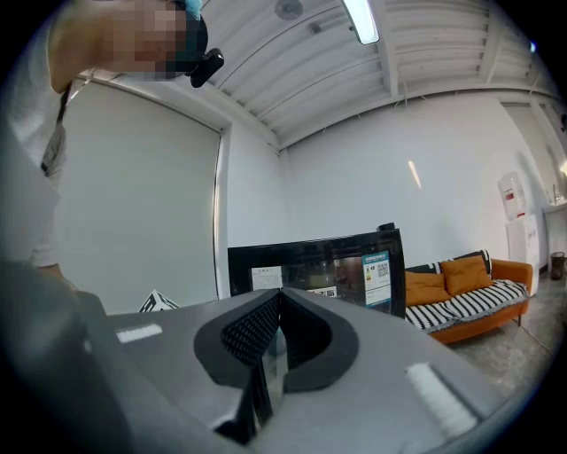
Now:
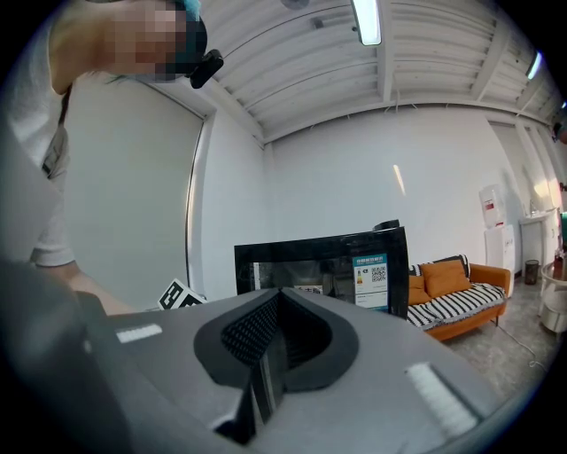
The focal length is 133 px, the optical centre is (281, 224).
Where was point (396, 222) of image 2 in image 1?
[392, 224]
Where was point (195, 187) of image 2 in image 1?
[219, 197]
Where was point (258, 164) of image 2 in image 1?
[275, 170]
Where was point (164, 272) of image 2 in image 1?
[194, 274]
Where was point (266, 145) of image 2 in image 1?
[281, 152]
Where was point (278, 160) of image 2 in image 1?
[294, 165]
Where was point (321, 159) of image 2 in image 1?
[335, 160]
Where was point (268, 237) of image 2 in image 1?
[289, 239]
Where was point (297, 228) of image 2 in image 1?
[316, 230]
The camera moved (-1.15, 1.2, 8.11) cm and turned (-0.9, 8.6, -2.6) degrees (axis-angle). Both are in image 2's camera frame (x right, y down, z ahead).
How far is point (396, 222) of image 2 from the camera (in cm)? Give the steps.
In image 1: (392, 224)
Lens distortion: too large to triangulate
Estimated depth: about 22.7 cm
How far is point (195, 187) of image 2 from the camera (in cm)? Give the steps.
In image 1: (219, 197)
Lens distortion: too large to triangulate
Estimated depth: about 111.1 cm
